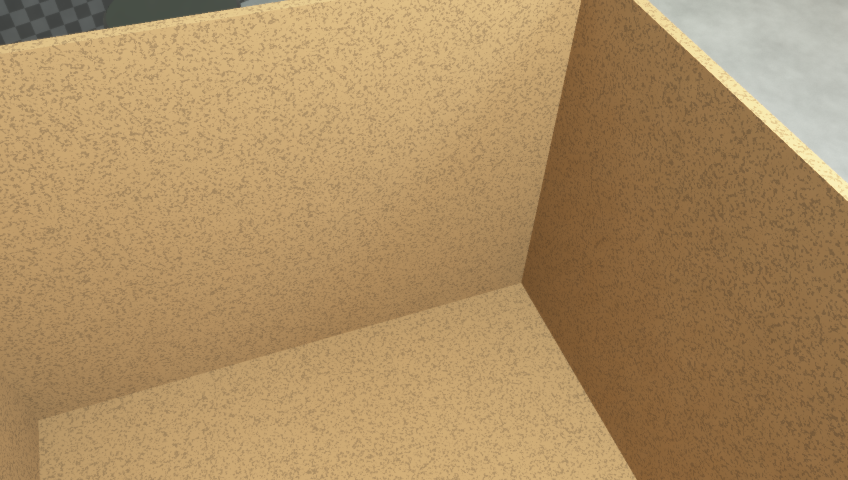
Where along the depth axis is the spot at pixel (246,185), counting from the camera? Roughly is fine.
32 cm
what depth is the spot at pixel (646,336) at
Roughly is fine.
33 cm
The spot at pixel (26,30) — depth? Roughly is fine.
67 cm
